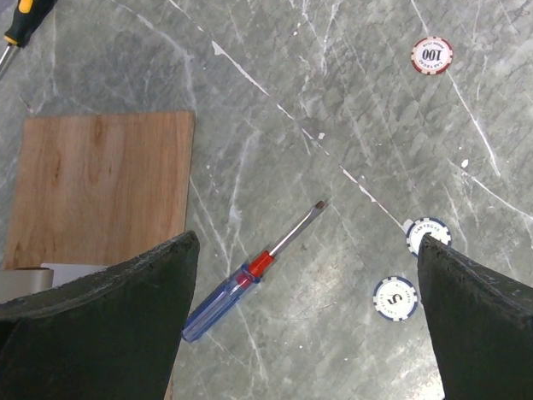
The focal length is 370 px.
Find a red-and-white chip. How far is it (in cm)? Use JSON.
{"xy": [433, 53], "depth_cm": 36.8}
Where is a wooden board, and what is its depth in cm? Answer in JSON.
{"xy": [101, 194], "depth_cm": 40.8}
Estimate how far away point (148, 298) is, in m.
0.106
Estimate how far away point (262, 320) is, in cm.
36.5
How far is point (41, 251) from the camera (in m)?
0.413
